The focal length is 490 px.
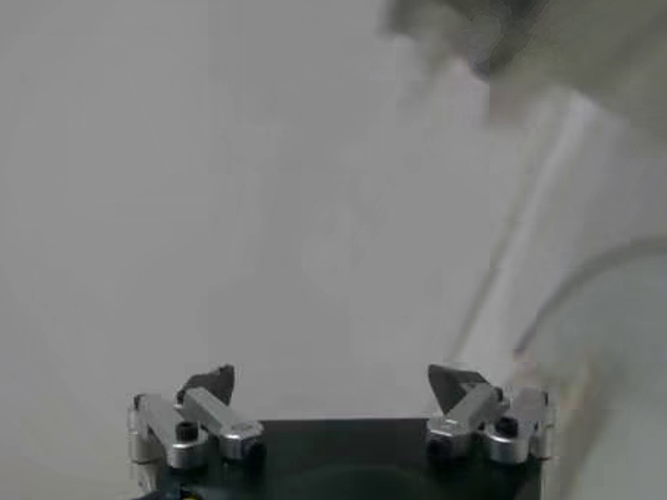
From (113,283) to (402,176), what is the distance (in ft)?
1.333

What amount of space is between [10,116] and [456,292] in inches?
24.87

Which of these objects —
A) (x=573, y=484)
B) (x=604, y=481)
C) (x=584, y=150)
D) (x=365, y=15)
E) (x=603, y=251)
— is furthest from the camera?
(x=365, y=15)

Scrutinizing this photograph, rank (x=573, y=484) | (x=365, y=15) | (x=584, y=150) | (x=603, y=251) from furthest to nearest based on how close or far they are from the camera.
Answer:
(x=365, y=15) → (x=584, y=150) → (x=603, y=251) → (x=573, y=484)

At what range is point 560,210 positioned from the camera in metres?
0.504

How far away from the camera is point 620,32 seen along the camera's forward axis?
250 millimetres

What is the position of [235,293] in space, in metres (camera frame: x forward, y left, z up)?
(0.633, 0.131, -0.058)

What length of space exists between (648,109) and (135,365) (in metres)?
0.623

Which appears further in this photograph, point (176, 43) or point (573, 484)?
point (176, 43)

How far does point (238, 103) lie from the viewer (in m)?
0.607

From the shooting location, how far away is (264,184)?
0.618 m

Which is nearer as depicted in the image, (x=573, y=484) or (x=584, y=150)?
(x=573, y=484)

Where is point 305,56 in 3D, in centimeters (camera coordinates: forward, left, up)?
(60.1, 3.5, 23.8)

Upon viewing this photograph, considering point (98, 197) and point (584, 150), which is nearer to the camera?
point (584, 150)

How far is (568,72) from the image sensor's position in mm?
284

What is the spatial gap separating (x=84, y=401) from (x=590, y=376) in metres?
0.626

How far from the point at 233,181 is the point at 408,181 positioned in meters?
0.221

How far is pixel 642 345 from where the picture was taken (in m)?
0.314

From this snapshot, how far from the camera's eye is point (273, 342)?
0.640 metres

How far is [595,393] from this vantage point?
1.098 ft

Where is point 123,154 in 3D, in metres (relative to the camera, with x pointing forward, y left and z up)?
(0.616, 0.274, 0.124)

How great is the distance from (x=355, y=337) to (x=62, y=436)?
44.0 centimetres

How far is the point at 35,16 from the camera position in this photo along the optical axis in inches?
23.84
